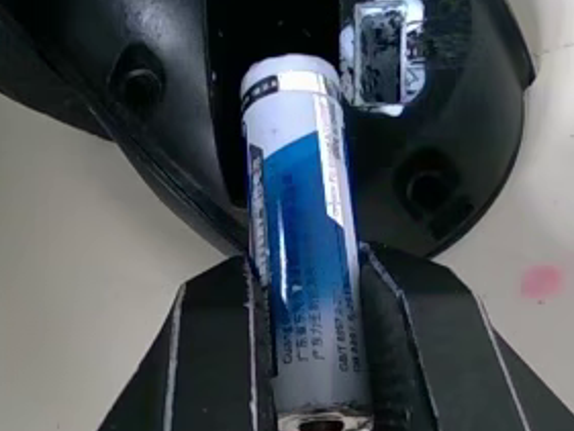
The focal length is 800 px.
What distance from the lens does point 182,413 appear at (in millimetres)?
67

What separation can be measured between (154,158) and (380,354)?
5.4 centimetres

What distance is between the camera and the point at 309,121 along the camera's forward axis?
0.105 m

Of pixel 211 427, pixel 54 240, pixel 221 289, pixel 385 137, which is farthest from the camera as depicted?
pixel 54 240

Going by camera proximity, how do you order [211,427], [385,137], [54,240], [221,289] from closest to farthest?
[211,427], [221,289], [385,137], [54,240]

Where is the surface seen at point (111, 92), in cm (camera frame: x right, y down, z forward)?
(-2.7, -1.9, 12.2)

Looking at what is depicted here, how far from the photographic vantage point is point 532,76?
0.126 m

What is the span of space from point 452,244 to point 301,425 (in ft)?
0.156

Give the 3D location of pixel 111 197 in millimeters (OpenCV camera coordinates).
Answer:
(-31, -3, 139)

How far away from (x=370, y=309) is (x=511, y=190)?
0.050 meters

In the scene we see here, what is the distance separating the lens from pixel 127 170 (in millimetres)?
139

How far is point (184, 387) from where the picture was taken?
0.071 metres

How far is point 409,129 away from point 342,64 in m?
0.013

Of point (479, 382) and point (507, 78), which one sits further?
point (507, 78)

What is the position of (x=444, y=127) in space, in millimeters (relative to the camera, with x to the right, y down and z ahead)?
(22, -12, 114)

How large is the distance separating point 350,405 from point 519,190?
60mm

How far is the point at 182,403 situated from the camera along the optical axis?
6.9 cm

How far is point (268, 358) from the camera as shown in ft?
0.260

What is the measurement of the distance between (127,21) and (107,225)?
37 millimetres

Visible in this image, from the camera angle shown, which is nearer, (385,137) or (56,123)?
(385,137)

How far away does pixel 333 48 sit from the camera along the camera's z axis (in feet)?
0.376

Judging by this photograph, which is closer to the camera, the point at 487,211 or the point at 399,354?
the point at 399,354

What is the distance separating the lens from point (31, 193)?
0.142 m
